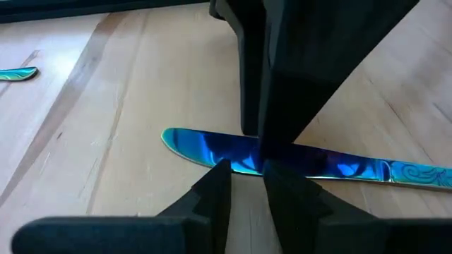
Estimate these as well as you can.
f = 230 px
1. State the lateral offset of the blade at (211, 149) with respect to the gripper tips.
left: 1.9 cm
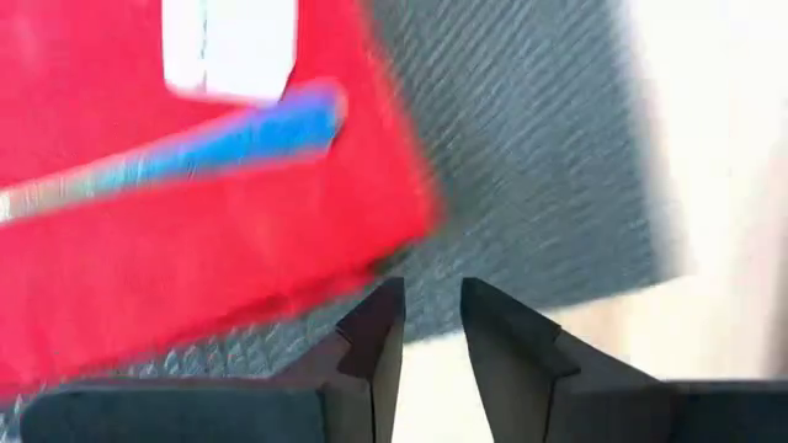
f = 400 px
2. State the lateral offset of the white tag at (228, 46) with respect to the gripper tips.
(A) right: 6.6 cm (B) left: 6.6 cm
B
